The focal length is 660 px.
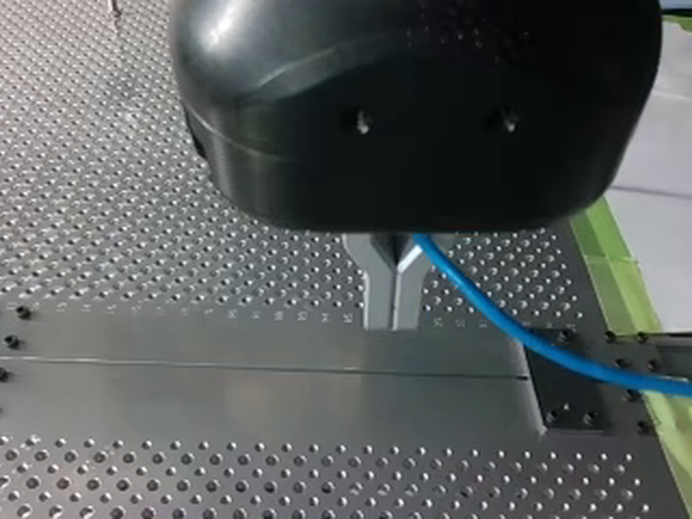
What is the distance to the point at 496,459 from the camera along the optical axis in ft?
1.604

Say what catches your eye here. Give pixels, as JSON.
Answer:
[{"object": "cable", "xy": [569, 362]}]

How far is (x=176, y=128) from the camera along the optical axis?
0.730 metres

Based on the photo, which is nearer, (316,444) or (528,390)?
(316,444)

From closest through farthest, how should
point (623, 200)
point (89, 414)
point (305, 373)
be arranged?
point (89, 414), point (305, 373), point (623, 200)

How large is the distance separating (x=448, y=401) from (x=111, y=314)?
0.286 m

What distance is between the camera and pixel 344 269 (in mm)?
608

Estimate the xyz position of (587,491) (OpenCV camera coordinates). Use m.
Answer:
(0.176, 0.170, 0.478)

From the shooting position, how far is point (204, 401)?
0.498 m

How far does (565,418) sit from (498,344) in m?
0.083

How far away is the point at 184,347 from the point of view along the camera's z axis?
530 millimetres

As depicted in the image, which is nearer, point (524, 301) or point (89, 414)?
point (89, 414)

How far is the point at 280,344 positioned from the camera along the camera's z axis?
541mm

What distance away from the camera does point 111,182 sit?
2.159ft

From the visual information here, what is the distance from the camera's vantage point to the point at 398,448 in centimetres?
48.7

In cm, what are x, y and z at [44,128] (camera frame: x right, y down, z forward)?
(-32.2, -13.9, 70.8)

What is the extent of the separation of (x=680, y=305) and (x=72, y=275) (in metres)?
0.554

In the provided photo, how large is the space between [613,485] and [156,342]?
1.205 ft
